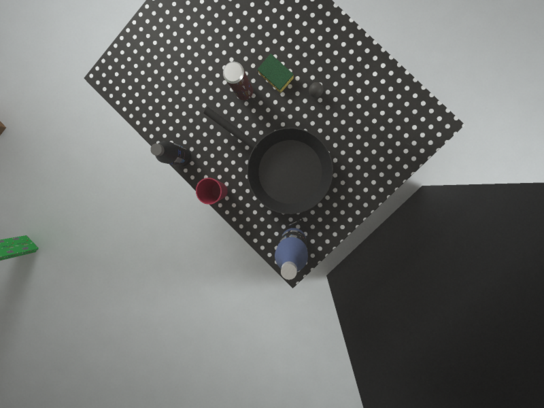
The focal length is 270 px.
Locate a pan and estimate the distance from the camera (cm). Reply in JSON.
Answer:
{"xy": [285, 167], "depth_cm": 78.0}

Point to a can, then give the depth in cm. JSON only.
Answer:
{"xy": [238, 80], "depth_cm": 65.4}

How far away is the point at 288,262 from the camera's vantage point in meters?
0.506

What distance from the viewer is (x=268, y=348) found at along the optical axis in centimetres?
151.7

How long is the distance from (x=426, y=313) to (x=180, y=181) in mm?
1313

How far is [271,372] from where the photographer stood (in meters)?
1.523

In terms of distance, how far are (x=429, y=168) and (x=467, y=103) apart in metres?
0.365

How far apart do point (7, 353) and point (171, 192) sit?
5.065ft

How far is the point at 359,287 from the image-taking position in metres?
1.031

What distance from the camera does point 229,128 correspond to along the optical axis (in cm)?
73.5

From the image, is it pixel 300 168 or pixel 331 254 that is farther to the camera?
pixel 331 254

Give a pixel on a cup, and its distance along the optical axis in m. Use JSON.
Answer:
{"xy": [210, 190], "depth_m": 0.799}

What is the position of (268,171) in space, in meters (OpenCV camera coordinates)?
(-0.011, -0.098, 0.787)

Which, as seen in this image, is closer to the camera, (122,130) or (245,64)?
(245,64)

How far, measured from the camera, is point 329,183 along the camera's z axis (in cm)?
73.0

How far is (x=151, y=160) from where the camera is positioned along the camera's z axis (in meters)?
1.532

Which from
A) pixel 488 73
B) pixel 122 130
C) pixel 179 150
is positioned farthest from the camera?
pixel 122 130

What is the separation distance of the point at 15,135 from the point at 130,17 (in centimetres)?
100.4

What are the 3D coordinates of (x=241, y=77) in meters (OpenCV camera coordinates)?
(-0.076, -0.310, 0.653)

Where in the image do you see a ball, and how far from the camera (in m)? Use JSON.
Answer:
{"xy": [315, 90], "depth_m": 0.725}

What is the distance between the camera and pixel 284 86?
75.3cm
